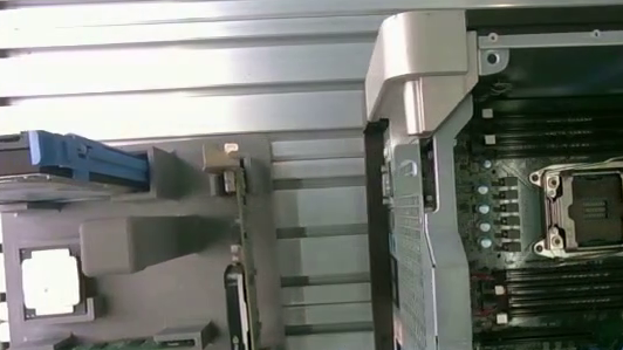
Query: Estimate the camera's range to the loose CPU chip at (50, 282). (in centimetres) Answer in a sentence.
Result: From where the picture was taken, the loose CPU chip at (50, 282) is about 35.1 centimetres away.
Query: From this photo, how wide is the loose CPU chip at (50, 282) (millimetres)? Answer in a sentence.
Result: The real-world width of the loose CPU chip at (50, 282) is close to 45 millimetres.
